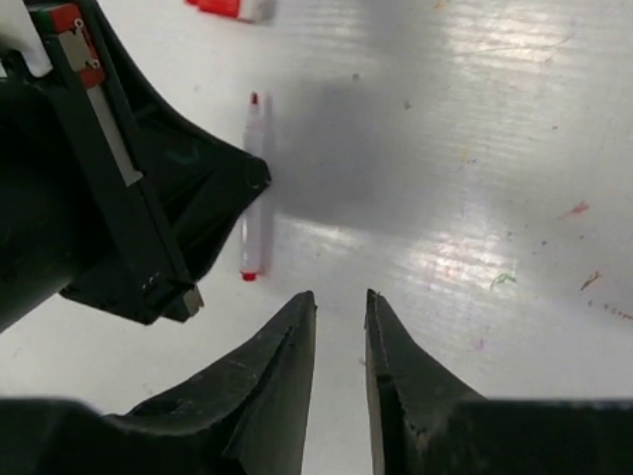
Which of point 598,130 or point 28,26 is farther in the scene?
point 598,130

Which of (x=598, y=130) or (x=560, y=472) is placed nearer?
(x=560, y=472)

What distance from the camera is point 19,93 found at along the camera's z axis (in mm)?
147

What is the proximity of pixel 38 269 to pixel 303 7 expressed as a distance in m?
0.155

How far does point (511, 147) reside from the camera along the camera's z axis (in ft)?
0.670

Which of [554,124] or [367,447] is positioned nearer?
[554,124]

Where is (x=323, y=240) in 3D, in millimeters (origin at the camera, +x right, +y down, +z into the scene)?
(4, 1, 255)

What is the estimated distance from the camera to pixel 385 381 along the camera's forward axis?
8.6cm

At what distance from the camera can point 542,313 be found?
0.209 metres

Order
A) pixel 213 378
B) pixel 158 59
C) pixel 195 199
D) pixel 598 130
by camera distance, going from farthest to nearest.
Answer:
1. pixel 158 59
2. pixel 195 199
3. pixel 598 130
4. pixel 213 378

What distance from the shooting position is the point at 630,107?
0.181 metres

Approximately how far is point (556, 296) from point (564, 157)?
0.173 feet

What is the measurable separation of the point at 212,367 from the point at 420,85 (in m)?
0.159

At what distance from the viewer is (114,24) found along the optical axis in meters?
0.301

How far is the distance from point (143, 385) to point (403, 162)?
0.217 metres

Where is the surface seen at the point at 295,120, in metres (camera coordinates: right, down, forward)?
(-0.009, -0.053, 0.252)

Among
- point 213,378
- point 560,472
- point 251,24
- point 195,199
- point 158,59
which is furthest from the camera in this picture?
point 158,59

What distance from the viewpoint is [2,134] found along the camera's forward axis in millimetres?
148

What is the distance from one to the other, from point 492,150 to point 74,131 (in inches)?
5.65

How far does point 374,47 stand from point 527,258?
10.5cm

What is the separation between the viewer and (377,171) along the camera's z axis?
23.5 cm

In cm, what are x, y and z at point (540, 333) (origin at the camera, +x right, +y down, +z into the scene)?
(8.8, 3.7, 21.0)

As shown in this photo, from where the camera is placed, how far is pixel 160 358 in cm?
32.8
